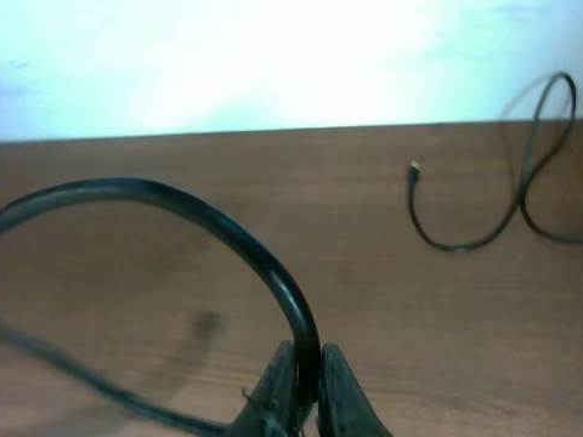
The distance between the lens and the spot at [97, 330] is 58 centimeters.
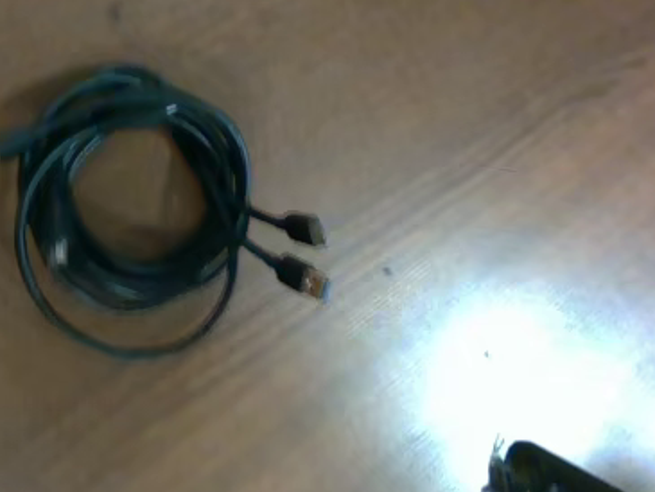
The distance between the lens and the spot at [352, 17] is 41 centimeters.
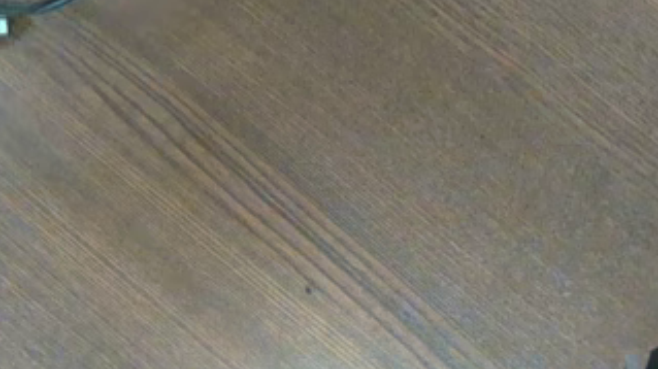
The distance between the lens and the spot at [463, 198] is 42 centimeters.
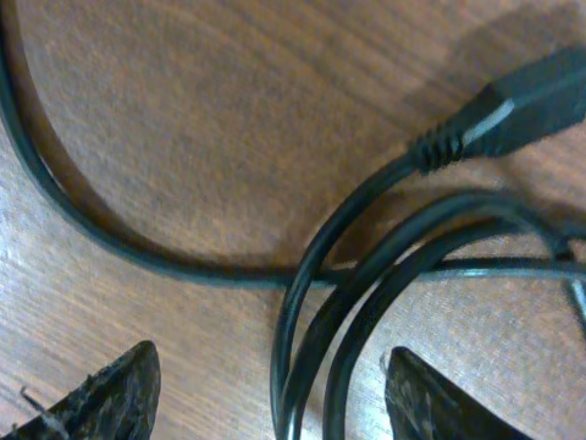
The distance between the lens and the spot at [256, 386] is 13 centimeters.
